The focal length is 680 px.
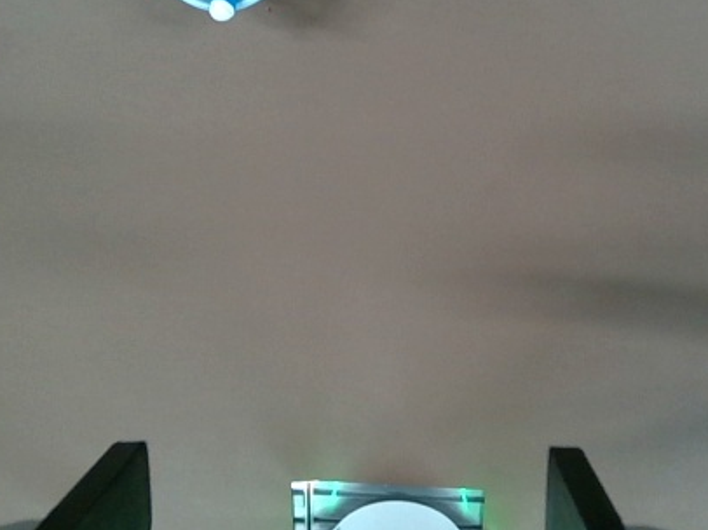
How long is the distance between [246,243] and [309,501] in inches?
11.61

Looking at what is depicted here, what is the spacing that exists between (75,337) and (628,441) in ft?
1.77

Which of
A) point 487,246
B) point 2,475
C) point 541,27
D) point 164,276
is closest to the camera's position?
point 541,27

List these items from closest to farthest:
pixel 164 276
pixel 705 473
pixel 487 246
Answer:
pixel 487 246 < pixel 164 276 < pixel 705 473

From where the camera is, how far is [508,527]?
0.72 metres

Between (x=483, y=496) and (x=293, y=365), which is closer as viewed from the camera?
(x=293, y=365)

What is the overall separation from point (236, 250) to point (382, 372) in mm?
178

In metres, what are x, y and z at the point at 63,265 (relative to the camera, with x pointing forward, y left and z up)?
(0.625, 0.260, 0.000)

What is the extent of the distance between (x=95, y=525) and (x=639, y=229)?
1.713ft

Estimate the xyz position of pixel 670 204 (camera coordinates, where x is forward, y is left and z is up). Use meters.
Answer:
(0.545, -0.265, 0.050)

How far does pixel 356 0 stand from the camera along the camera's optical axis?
0.50m

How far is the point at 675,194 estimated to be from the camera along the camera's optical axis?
54.1 centimetres

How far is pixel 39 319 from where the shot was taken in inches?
25.68

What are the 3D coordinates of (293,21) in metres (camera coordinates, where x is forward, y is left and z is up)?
(0.510, 0.046, 0.187)

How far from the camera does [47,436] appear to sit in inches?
28.14

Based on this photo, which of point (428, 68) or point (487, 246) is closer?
point (428, 68)

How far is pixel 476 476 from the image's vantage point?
0.69 metres

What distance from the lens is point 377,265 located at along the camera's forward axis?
59.5 centimetres

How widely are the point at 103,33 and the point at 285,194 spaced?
18.9 cm

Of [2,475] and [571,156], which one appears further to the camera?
[2,475]

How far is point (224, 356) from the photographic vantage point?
652 mm

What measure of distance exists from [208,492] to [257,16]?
0.48 m

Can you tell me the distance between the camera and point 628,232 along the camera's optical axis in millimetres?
560
